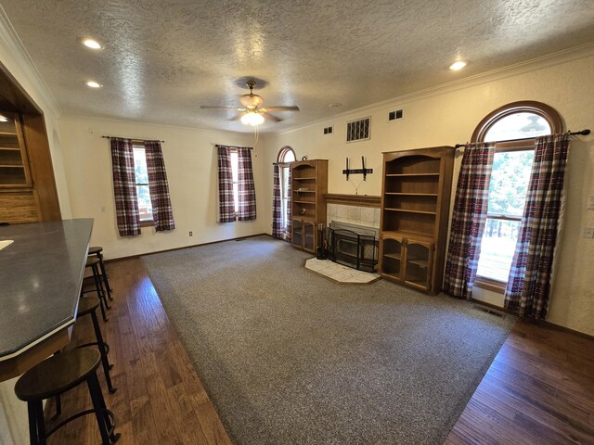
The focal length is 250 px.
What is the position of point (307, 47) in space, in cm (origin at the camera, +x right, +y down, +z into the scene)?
(10, -159, 228)

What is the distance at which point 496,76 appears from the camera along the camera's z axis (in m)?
2.86

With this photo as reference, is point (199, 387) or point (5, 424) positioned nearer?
point (5, 424)

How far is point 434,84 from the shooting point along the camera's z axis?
324 centimetres

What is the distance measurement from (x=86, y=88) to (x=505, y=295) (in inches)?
226

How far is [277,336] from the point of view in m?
2.54

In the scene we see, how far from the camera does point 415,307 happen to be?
10.2 ft

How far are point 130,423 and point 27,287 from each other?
1148 millimetres

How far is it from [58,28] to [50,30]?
0.28 ft

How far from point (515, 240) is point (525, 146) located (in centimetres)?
107

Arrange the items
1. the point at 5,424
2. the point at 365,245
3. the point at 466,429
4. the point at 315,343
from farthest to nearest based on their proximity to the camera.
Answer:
the point at 365,245 > the point at 315,343 > the point at 466,429 > the point at 5,424

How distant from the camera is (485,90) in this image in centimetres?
296

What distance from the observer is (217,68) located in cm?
263

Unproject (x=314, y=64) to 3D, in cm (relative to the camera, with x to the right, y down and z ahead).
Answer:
(18, -165, 260)

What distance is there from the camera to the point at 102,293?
311cm

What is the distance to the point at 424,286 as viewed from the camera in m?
3.48

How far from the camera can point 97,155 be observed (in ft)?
15.4

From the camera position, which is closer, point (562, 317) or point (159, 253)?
point (562, 317)

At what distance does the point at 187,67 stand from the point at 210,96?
94cm

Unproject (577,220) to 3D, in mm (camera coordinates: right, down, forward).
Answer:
(2813, -23, 2504)

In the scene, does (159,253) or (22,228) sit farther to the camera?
(159,253)

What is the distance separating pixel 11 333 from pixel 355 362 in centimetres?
217

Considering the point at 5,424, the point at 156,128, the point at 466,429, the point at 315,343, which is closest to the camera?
the point at 5,424
